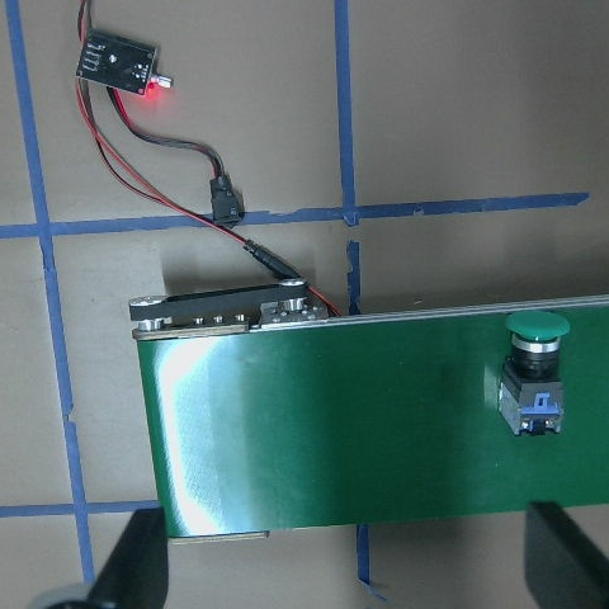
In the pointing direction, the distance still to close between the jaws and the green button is twenty-three centimetres.
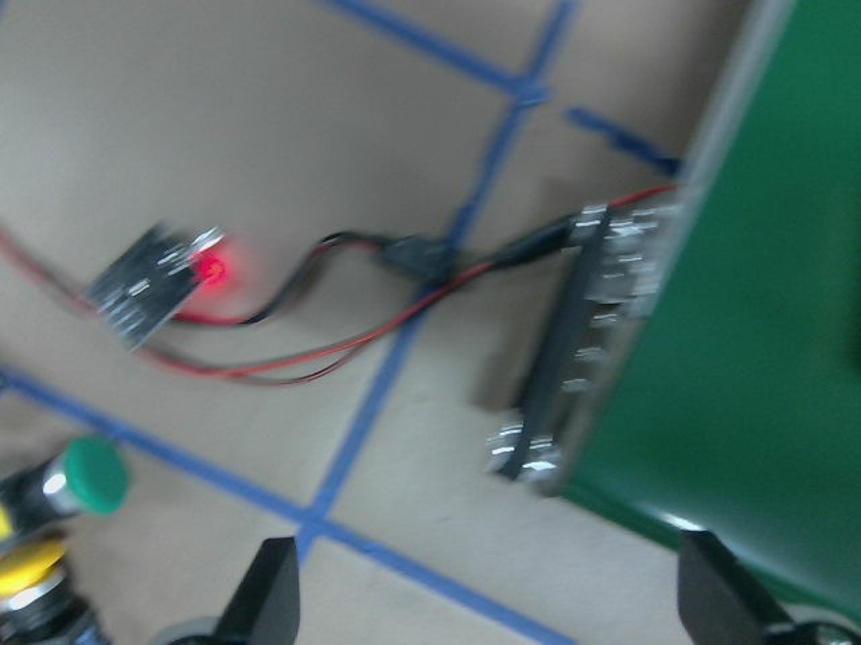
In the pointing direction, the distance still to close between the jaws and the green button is twelve centimetres.
